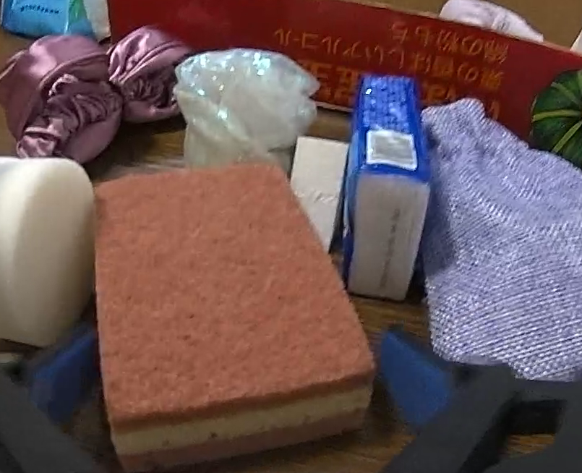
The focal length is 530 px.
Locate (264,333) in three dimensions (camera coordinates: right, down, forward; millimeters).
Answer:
(-6, 23, 125)

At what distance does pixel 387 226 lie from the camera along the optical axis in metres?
0.170

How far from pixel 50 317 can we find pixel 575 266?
0.534ft

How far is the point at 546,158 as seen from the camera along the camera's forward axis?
0.672 feet

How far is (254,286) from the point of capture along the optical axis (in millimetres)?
136

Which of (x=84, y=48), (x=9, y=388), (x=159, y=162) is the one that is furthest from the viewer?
(x=159, y=162)

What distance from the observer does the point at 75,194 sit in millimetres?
156

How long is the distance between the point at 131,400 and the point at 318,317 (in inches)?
1.91

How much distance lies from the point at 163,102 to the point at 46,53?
7.1cm

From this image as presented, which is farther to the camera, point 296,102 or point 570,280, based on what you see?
point 296,102

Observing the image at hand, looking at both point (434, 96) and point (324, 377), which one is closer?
point (324, 377)

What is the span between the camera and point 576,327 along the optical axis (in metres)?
0.140

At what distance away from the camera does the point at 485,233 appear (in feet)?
0.568

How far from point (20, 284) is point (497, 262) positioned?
5.72 inches

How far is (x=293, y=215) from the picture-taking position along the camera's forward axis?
0.526 ft

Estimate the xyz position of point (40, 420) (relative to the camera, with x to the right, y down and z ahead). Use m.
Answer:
(-0.036, 0.028, 0.070)

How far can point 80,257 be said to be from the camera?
160 mm

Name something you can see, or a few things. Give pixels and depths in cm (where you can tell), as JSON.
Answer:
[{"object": "clear plastic bag", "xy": [243, 103]}, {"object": "purple knitted pouch", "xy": [531, 248], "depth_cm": 16.3}, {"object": "blue packet", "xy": [386, 190], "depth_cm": 16.2}, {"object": "pink satin cloth", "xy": [76, 96], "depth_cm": 23.7}, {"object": "white foam block", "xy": [11, 248], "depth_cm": 13.3}, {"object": "brown-topped sponge", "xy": [221, 291], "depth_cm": 13.4}]
